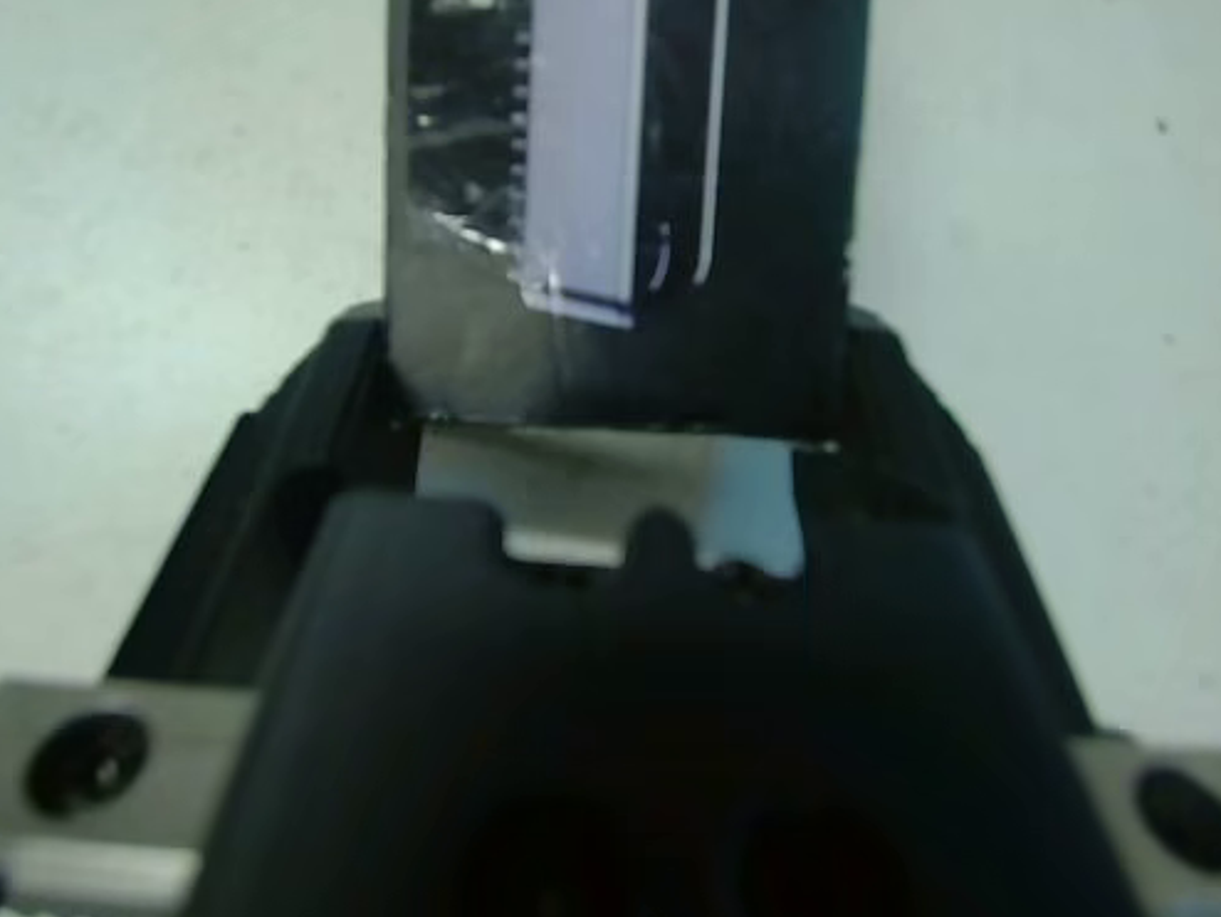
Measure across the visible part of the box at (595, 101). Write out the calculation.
True span ≈ 5.6 cm
Edges: (388, 96), (860, 109)
Apparent span = √((860 - 388)² + (109 - 96)²) = 472 px
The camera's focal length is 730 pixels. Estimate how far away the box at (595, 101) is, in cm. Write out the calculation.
Depth = focal length × true span / apparent span = 730 × 5.6 / 472 = 8.7 cm
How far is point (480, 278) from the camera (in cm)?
8.8
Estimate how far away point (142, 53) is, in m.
0.12
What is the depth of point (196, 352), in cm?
11.2
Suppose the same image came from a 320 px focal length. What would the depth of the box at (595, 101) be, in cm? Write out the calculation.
Depth = focal length × true span / apparent span = 320 × 5.6 / 472 = 3.8 cm
